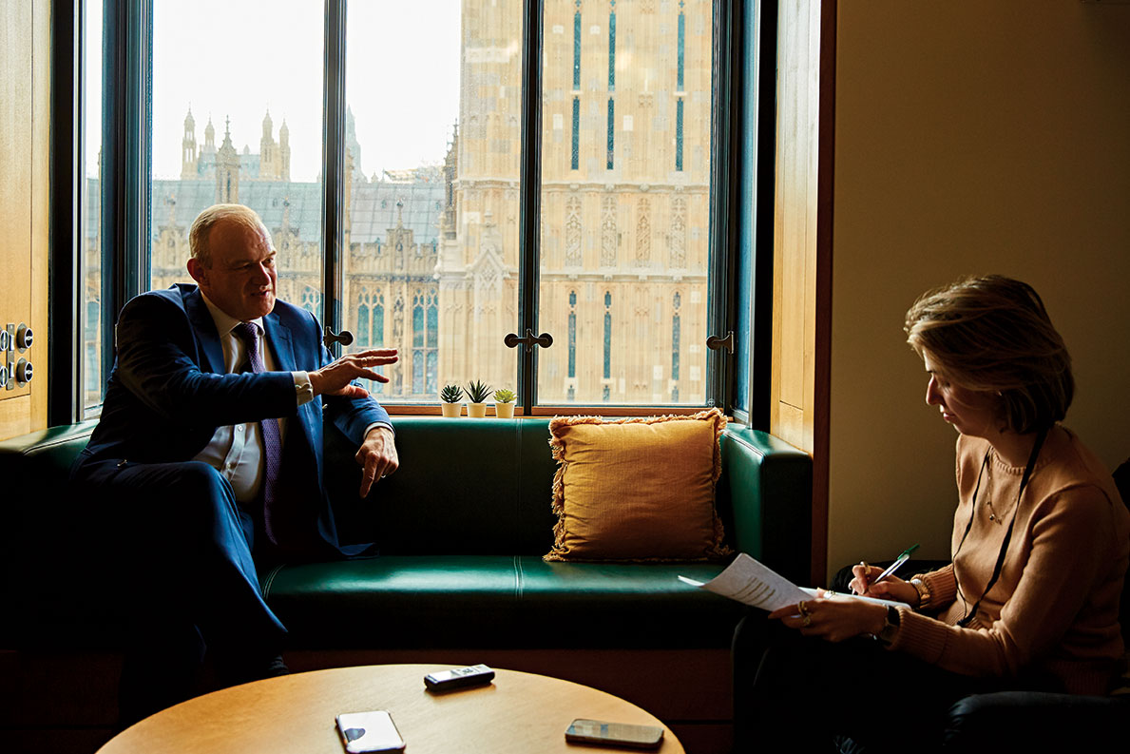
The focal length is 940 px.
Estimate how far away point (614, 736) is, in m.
1.46
